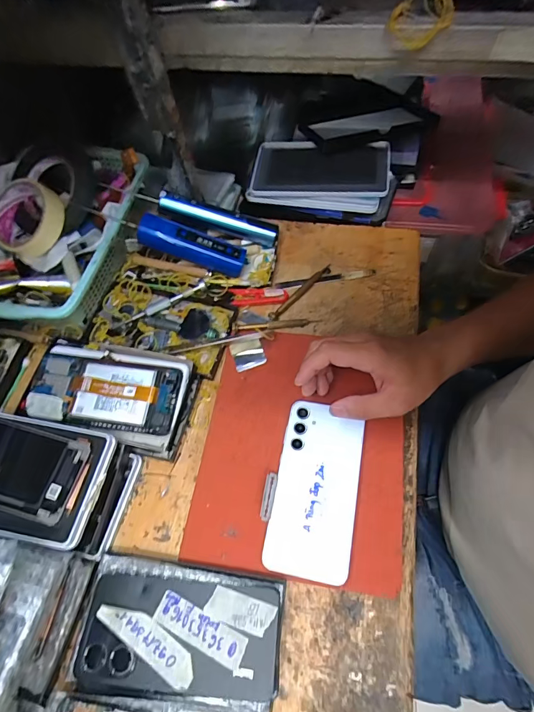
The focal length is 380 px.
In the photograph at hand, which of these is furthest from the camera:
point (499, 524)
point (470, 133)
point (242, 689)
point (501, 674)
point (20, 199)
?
point (470, 133)

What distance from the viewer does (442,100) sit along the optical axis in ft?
1.88

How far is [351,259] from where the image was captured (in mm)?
488

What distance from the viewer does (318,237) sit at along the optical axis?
0.51 m

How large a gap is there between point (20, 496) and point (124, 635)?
0.15 metres

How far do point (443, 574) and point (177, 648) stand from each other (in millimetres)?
303

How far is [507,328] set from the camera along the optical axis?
365 millimetres

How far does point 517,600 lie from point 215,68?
1.750ft

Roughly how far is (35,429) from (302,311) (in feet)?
1.00

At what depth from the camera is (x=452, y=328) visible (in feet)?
1.26

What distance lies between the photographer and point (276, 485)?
366 mm

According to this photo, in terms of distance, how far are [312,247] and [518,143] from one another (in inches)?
16.47

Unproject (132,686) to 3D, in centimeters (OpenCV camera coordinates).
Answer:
(-10.4, 25.6, 30.1)

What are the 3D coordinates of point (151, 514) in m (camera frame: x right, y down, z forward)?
(-0.114, 0.156, 0.384)

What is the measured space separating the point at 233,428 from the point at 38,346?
0.847 ft

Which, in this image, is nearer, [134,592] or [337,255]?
[134,592]

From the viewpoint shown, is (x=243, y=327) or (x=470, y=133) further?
(x=470, y=133)

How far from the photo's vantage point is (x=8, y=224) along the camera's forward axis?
1.602ft

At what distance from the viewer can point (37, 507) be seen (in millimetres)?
341

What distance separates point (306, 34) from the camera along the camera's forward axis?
320mm

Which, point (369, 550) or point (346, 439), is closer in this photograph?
point (369, 550)

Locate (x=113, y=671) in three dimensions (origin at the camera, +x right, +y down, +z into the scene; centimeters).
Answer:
(-12.0, 24.6, 30.5)

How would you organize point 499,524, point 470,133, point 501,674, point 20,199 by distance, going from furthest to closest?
point 470,133 → point 20,199 → point 501,674 → point 499,524
